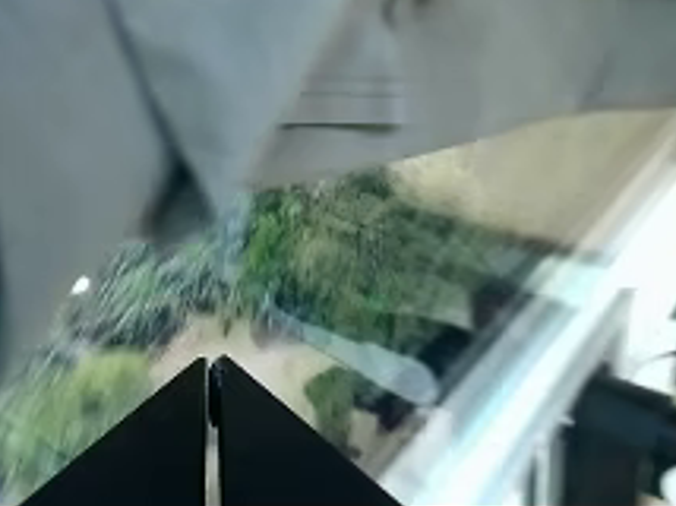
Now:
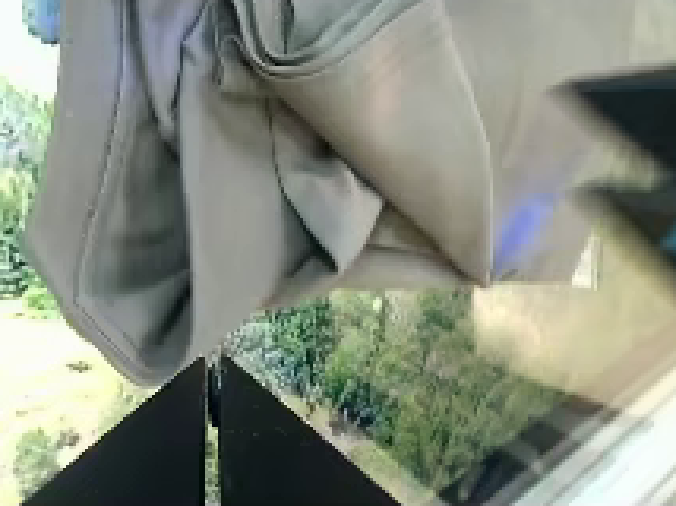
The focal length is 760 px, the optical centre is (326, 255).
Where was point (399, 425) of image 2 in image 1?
[337, 320]
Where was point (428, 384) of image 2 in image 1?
[367, 265]
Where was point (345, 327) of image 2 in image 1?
[260, 216]
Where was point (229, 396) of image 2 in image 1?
on the gripper
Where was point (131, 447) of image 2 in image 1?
on the gripper
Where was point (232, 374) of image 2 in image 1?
on the gripper
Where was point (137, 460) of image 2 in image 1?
on the gripper
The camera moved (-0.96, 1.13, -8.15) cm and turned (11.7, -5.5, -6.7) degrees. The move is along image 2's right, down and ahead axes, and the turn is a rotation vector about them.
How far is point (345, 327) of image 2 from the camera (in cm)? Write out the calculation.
Match in image 1: (260, 216)
Lens distortion: small
With the camera's turn undone = (260, 216) rotated by (-11.7, 5.5, 6.7) degrees = (329, 369)
Disparity in y = 369 − 327 = 42 px
Pixels from centre = 369 − 255 = 114 px
Depth = (focal length × move down − pixels from centre × move ahead) / disparity = (760 × 1.13 − 114 × (-8.15)) / 42 = (858.8 − (-929.1)) / 42 = 1787.9 / 42 = 42.6 cm
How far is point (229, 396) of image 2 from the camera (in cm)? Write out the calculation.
Match in image 1: it moves with the camera, so can't triangulate
Estimated depth ≈ 13.8 cm
